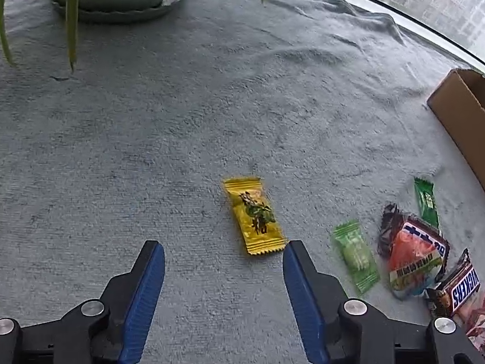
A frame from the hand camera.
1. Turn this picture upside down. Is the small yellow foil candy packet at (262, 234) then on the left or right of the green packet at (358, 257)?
Right.
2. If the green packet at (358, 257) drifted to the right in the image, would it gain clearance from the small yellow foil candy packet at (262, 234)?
Yes.
